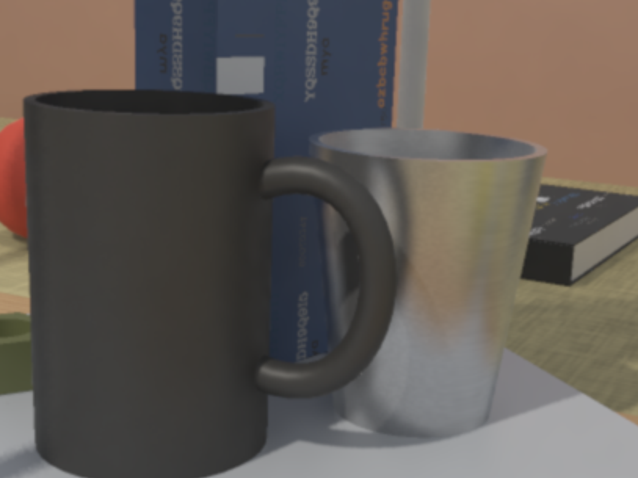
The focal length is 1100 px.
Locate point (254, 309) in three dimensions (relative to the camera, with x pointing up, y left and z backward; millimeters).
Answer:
(-19, 17, -294)

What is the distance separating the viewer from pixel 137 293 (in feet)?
0.902

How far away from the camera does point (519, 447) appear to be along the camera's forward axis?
31.8 cm

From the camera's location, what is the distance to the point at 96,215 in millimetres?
272

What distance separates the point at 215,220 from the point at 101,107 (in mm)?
67

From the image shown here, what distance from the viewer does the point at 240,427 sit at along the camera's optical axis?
0.297m

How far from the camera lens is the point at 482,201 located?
300 millimetres

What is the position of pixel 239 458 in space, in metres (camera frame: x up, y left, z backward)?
(-0.060, 0.022, -0.298)

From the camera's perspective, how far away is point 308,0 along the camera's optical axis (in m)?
0.358

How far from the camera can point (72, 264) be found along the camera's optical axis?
0.277 metres

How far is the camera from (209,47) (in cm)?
33.5

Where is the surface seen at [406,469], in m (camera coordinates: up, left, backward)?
(-0.064, -0.024, -0.301)

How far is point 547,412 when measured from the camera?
0.346 metres

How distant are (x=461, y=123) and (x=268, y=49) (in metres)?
0.584
